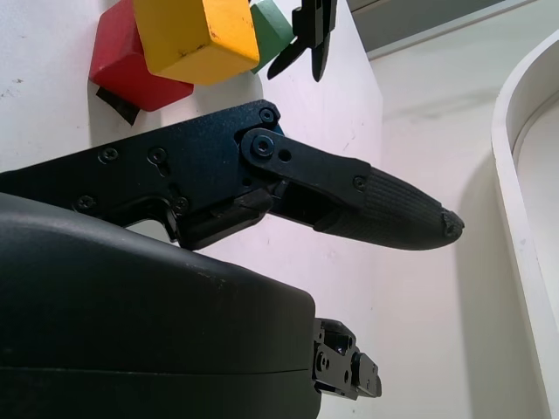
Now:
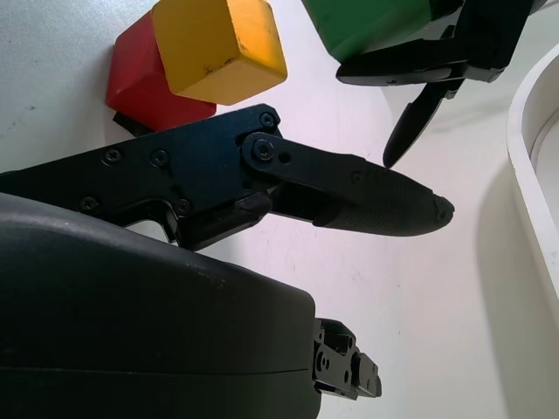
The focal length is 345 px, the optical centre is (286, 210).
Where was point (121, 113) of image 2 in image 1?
[104, 88]
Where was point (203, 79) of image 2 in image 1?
[178, 62]
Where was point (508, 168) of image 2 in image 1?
[491, 161]
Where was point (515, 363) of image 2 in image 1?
[478, 342]
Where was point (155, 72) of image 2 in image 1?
[134, 53]
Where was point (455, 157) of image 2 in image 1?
[441, 145]
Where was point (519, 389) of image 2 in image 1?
[479, 365]
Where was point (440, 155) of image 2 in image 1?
[427, 142]
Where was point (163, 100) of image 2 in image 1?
[144, 79]
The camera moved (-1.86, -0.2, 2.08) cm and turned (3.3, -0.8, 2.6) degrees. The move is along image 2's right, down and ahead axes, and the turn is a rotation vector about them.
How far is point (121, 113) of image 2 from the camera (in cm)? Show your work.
Same point in image 1: (104, 88)
Lens distortion: small
Without the rotation = (104, 88) rotated by (-3.3, 0.8, -2.6) degrees = (108, 119)
Parallax in x = 108 - 121 = -13 px
Pixels from centre = 108 - 286 = -178 px
Depth = (focal length * move right - pixels from centre * move ahead) / parallax = (345 * (-1.86) - (-178) * 2.08) / (-13) = (-641.7 - (-370.24)) / (-13) = -271.46 / (-13) = 20.9 cm
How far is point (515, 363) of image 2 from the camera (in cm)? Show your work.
Same point in image 1: (478, 342)
Lens distortion: small
Without the rotation = (478, 342) rotated by (-3.3, 0.8, -2.6) degrees = (495, 357)
Parallax in x = 495 - 515 = -20 px
Pixels from centre = 495 - 286 = 209 px
Depth = (focal length * move right - pixels from centre * move ahead) / parallax = (345 * (-1.86) - 209 * 2.08) / (-20) = (-641.7 - 434.72) / (-20) = -1076.42 / (-20) = 53.8 cm
